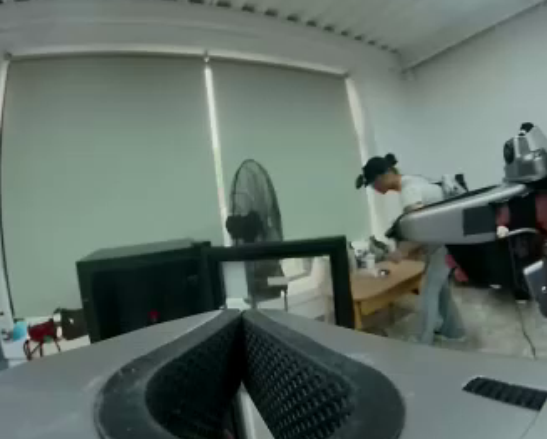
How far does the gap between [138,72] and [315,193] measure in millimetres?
1952

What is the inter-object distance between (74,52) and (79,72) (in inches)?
7.24

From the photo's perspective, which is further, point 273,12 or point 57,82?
point 273,12

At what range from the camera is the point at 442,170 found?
2.89 m

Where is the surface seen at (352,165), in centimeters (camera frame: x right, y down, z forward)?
(86.8, -57.9, 271.5)

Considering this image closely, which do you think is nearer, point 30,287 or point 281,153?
point 30,287

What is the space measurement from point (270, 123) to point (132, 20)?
1.47 metres

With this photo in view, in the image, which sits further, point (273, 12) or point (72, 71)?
point (273, 12)

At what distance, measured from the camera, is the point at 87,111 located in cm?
150.6

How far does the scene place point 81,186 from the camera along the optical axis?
4.987 feet

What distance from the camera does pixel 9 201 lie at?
4.087 feet

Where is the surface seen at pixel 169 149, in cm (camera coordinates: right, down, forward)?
(-81.4, -54.3, 183.1)

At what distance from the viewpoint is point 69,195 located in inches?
58.29

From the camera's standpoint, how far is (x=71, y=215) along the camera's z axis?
4.893 feet

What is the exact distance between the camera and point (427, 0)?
1864 millimetres

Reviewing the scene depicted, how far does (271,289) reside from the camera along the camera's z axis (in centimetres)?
68.9

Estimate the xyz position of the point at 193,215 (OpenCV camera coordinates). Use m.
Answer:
(-0.631, -0.025, 1.933)

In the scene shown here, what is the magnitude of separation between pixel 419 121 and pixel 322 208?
6.185 feet

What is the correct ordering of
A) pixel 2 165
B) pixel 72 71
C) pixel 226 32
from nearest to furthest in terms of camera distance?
pixel 2 165, pixel 72 71, pixel 226 32

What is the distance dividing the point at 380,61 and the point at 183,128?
259.1 centimetres

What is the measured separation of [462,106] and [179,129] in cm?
314.2

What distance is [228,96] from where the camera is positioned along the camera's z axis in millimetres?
2048

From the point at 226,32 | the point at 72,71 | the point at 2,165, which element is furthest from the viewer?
the point at 226,32
